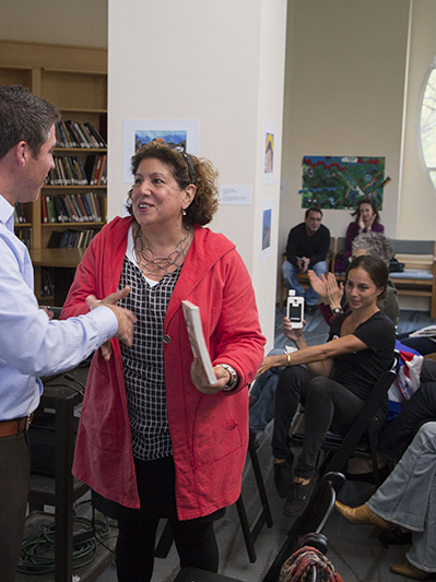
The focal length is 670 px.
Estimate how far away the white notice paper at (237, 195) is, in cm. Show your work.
Edges: (219, 194), (251, 195)
Physical size ≈ 17.1 cm
Apparent size = sqrt((251 - 219)^2 + (195 - 194)^2) = 32 px
Depth = focal length * physical size / apparent size = 670 * 17.1 / 32 = 358.0 cm
